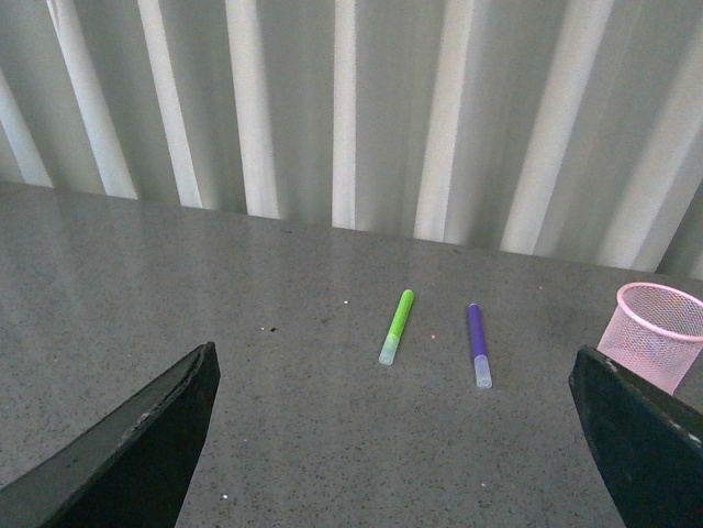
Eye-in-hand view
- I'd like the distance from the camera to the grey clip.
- This image doesn't seem to have a grey clip in it.
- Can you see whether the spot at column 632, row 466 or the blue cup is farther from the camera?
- The camera can't see the blue cup from here.
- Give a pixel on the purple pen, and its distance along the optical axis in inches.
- column 478, row 344, 19.7in
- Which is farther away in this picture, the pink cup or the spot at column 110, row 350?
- the spot at column 110, row 350
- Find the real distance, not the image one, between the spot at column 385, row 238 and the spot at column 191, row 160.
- roughly 13.6in
